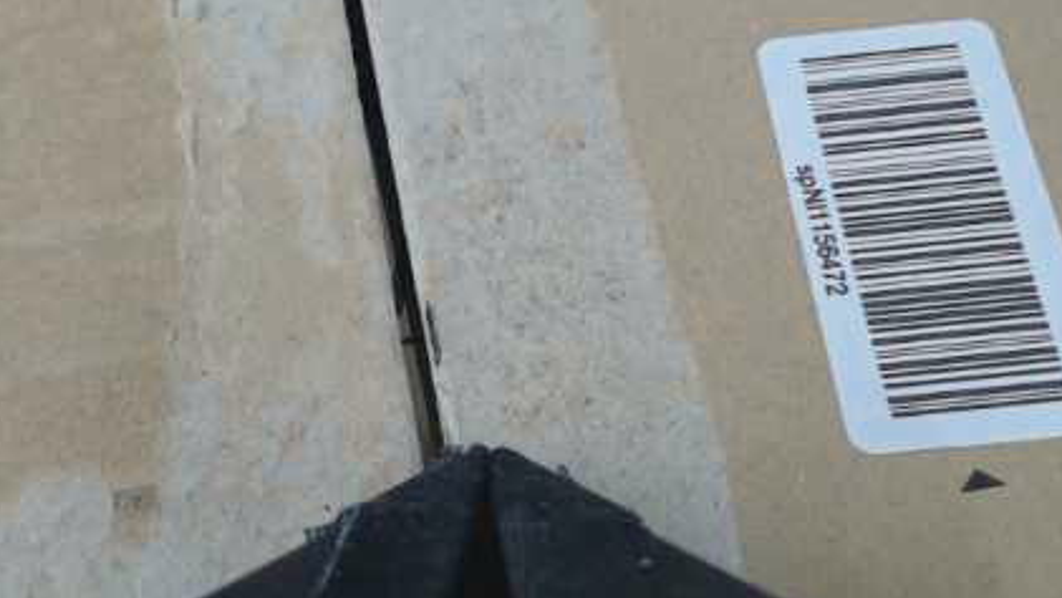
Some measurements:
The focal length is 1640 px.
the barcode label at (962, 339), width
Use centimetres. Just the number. 2.8
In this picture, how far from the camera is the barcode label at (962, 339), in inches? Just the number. 6.8
